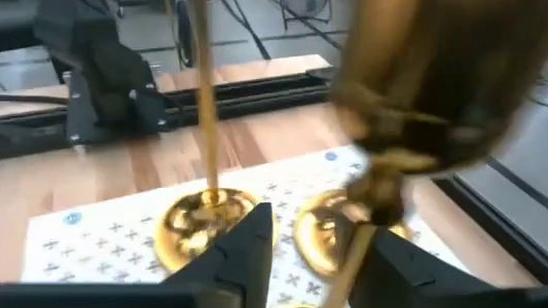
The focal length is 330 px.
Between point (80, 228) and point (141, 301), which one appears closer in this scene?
point (141, 301)

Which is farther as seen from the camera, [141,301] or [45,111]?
[45,111]

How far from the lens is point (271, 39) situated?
3.035m

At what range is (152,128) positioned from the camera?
458 mm

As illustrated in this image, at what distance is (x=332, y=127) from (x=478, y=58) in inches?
17.49

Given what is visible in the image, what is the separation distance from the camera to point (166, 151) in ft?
1.468

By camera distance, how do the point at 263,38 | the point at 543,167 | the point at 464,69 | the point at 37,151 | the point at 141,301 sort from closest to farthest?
the point at 141,301 → the point at 464,69 → the point at 37,151 → the point at 543,167 → the point at 263,38

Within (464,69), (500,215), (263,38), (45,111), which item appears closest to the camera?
(464,69)

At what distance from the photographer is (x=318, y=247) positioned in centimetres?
17.6

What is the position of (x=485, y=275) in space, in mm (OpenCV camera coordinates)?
(210, 121, 327)

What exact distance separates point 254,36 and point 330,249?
3.047 metres

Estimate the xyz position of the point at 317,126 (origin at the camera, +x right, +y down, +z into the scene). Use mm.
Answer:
(65, -41, 509)

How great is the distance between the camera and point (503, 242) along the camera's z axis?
0.358 meters

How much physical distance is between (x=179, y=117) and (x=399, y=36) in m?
0.447

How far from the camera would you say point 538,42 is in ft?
0.211

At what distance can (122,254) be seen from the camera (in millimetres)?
173

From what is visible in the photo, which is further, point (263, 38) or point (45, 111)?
point (263, 38)

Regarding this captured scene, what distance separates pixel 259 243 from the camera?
0.076 m

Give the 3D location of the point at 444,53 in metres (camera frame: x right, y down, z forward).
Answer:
(0.035, -0.020, 0.068)

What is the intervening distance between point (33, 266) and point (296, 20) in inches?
142.10

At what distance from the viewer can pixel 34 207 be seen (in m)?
0.363

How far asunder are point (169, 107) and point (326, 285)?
15.98 inches
